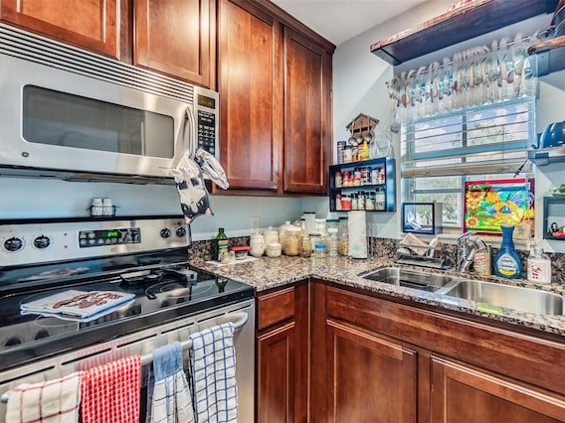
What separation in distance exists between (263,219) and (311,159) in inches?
22.0

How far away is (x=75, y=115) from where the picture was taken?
1.11 meters

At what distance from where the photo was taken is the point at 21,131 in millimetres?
991

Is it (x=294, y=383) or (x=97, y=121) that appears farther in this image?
(x=294, y=383)

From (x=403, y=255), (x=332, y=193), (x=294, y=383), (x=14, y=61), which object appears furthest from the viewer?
(x=332, y=193)

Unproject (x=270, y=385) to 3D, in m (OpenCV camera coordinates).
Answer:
(-0.05, 0.79, 1.35)

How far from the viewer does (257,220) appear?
7.03ft

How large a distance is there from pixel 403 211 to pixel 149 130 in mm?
1493

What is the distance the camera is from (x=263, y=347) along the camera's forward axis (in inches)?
52.2

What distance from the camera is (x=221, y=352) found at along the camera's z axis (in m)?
1.10

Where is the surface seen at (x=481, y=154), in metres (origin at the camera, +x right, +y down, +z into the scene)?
(1.08, -0.31, 1.59)

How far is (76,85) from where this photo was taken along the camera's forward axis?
1.10 m

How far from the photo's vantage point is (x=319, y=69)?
2.16 m

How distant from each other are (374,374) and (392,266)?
2.02ft

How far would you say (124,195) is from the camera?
5.11ft

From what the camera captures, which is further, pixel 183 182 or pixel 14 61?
pixel 183 182

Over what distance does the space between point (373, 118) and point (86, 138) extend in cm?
164

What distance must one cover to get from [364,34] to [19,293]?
7.86ft

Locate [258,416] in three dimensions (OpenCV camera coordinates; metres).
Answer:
(-0.10, 0.89, 1.30)

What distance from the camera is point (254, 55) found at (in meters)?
1.73

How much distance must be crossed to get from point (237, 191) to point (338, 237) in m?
0.78

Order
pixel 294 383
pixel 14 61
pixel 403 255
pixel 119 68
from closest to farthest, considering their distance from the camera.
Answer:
pixel 14 61 < pixel 119 68 < pixel 294 383 < pixel 403 255
